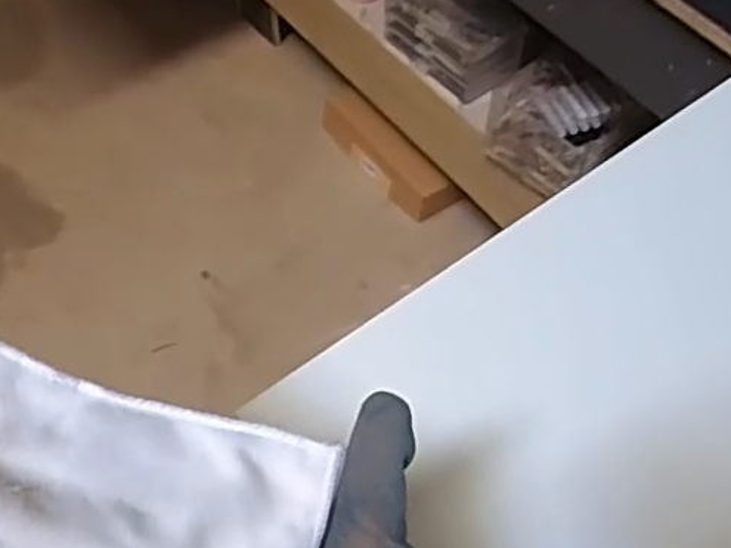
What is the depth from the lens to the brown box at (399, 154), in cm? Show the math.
Opposite edges: (329, 99), (441, 211)
True span parallel to the image plane ≈ 33.3 cm
Span in pixels = √((441 − 329)² + (211 − 99)²) = 158 px
Focal length ≈ 850 px
Depth = focal length × true span / span in pixels = 850 × 33.3 / 158 = 179.1 cm
